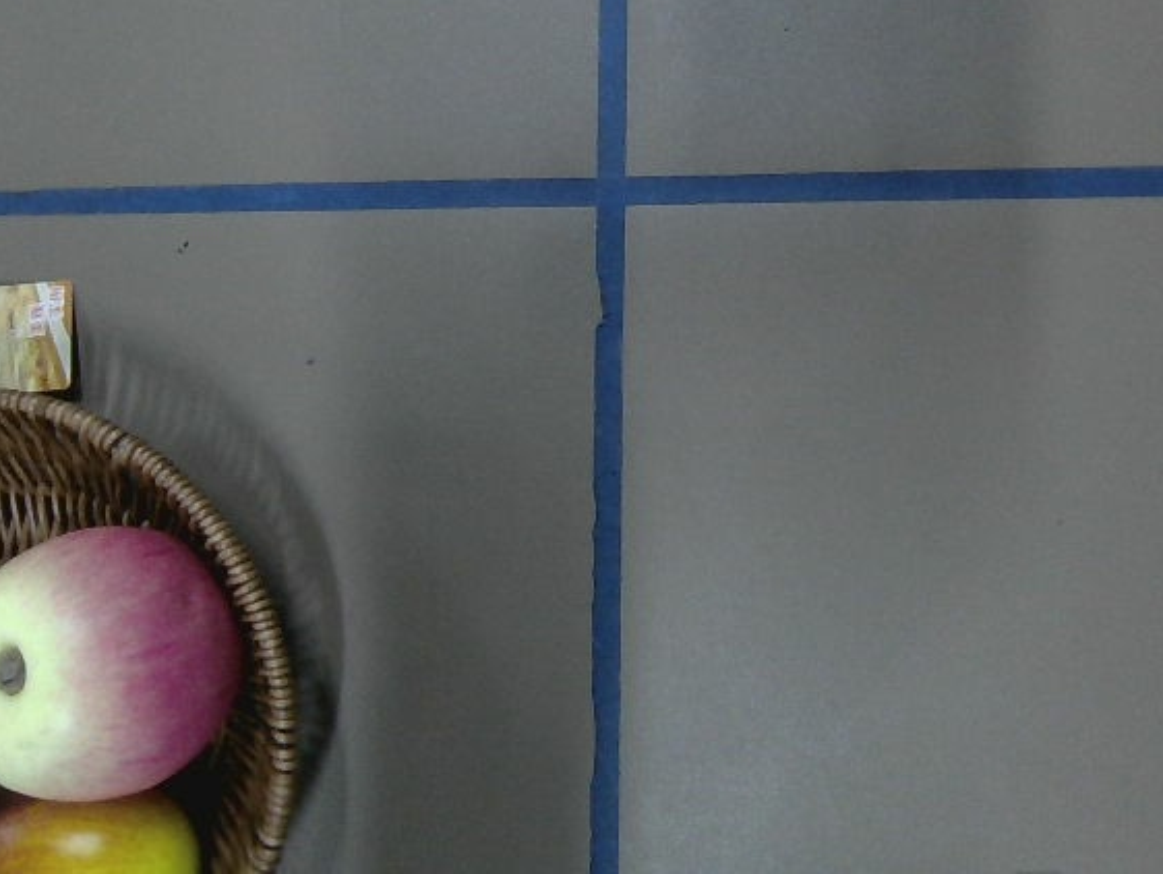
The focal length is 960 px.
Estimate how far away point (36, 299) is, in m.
0.355
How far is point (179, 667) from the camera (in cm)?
28.0
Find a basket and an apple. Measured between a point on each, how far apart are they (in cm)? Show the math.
Basket: pixel (46, 469), depth ≈ 33.9 cm
Apple: pixel (96, 641), depth ≈ 26.8 cm
Gap across the image ≈ 7.0 cm
Depth gap = 33.9 - 26.8 = 7.1 cm
Distance = √(gap across the image² + depth gap²) = √(7.0² + 7.1²) = 10.0 cm
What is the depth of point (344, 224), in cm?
34.5
